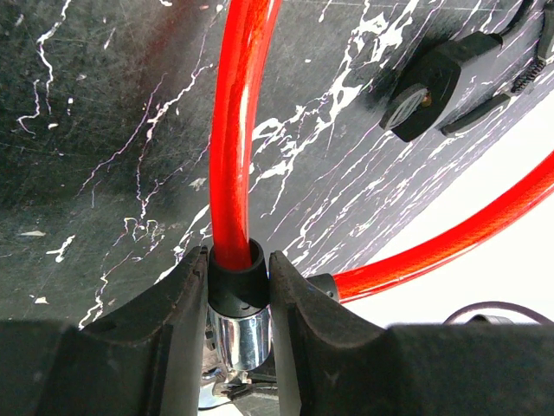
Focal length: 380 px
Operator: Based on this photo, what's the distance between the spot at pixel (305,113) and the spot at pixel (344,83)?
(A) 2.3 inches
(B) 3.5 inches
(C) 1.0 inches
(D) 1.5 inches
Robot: C
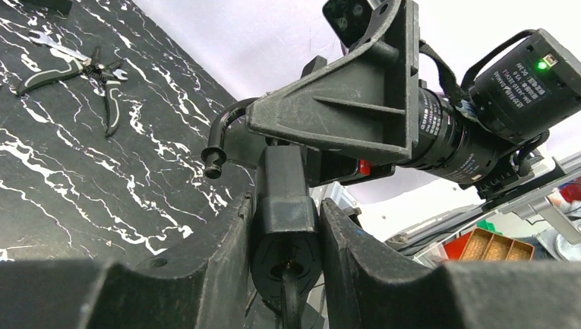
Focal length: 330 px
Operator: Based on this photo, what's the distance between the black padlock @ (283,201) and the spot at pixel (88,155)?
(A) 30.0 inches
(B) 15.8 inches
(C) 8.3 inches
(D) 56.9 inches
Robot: B
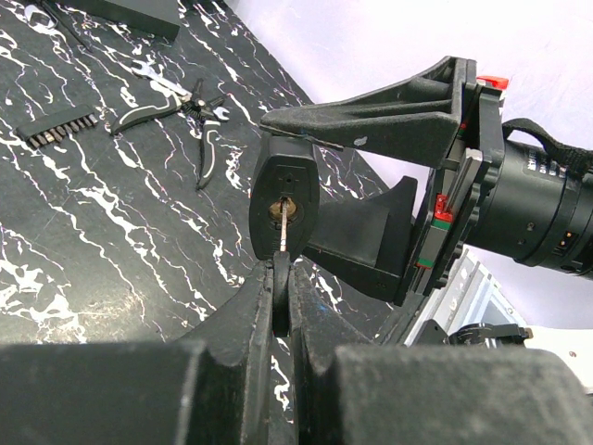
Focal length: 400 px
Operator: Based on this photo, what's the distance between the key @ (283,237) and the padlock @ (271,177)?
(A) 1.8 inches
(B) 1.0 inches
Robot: B
